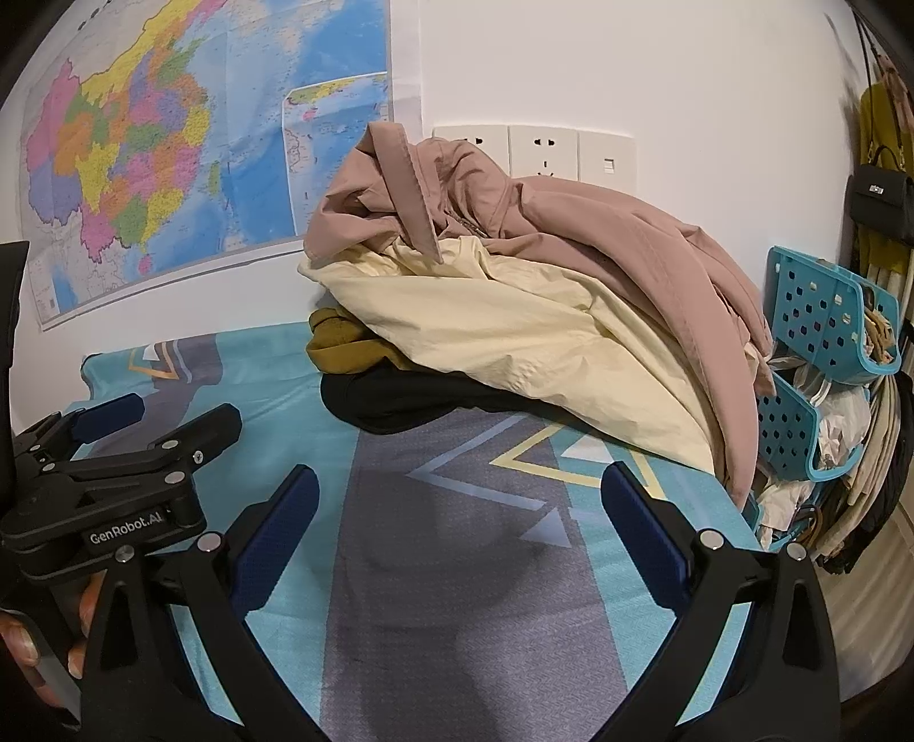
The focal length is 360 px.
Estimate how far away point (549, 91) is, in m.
0.300
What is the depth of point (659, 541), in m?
0.068
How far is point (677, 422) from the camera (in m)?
0.234
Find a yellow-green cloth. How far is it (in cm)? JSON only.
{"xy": [344, 346], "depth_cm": 32.9}
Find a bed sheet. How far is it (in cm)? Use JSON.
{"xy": [461, 591], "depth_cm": 18.5}
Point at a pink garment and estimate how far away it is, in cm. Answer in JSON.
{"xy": [392, 189], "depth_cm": 28.3}
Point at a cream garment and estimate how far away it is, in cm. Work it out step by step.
Pixel: (541, 331)
Edge pixels: (504, 388), (551, 265)
Apparent size = √((551 - 504)² + (388 - 265)²) = 132 px
Actual size ≈ 10.4 cm
Distance from the camera = focal length · actual size / apparent size = 360 · 10.4 / 132 = 28.4 cm
